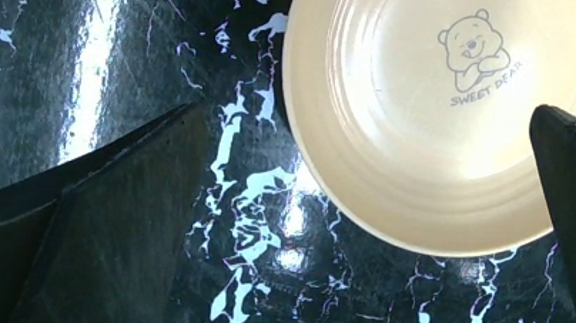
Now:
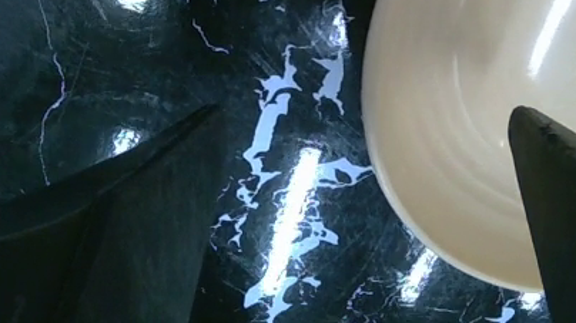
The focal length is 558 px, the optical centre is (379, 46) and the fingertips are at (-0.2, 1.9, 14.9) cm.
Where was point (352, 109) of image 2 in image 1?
[282, 127]
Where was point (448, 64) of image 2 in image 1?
[331, 81]
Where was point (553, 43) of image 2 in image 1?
[399, 71]
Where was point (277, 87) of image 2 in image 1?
[232, 112]
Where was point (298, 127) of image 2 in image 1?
[248, 142]
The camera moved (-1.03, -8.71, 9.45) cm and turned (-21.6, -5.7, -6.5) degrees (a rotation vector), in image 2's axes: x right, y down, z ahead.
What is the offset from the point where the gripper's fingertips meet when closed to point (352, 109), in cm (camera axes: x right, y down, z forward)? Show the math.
In image 1: (282, 127)
Lens distortion: small
With the camera's turn undone = (282, 127) rotated by (21.6, 5.7, 6.5) degrees = (341, -94)
Shift in y = -94 - 109 = -203 px
Pixels from centre = -94 - 46 = -140 px
Depth = (focal length * move down - pixels from centre * move ahead) / shift = (558 * (-8.71) - (-140) * 9.45) / (-203) = (-4860.18 - (-1323)) / (-203) = -3537.18 / (-203) = 17.4 cm
Right of the camera = (x - centre x) * depth / focal length = (352 - 379) * 17.4 / 558 = -0.8 cm
Down from the camera = (y - centre y) * depth / focal length = (109 - 46) * 17.4 / 558 = 2.0 cm
Offset = (right, down, depth) - fingertips = (-0.8, 2.0, 17.4) - (-0.2, 1.9, 14.9) = (-0.6, 0.1, 2.5) cm
If I closed now, would that point be between the fingertips? no
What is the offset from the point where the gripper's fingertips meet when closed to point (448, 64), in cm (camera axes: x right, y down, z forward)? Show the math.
In image 1: (331, 81)
Lens distortion: small
With the camera's turn undone = (331, 81) rotated by (21.6, 5.7, 6.5) degrees = (395, -138)
Shift in y = -138 - 64 = -202 px
Pixels from centre = -138 - 46 = -184 px
Depth = (focal length * move down - pixels from centre * move ahead) / shift = (558 * (-8.71) - (-184) * 9.45) / (-202) = (-4860.18 - (-1738.8)) / (-202) = -3121.38 / (-202) = 15.5 cm
Right of the camera = (x - centre x) * depth / focal length = (448 - 379) * 15.5 / 558 = 1.9 cm
Down from the camera = (y - centre y) * depth / focal length = (64 - 46) * 15.5 / 558 = 0.5 cm
Offset = (right, down, depth) - fingertips = (1.9, 0.5, 15.5) - (-0.2, 1.9, 14.9) = (2.1, -1.4, 0.6) cm
If I closed now, would that point be between the fingertips? maybe
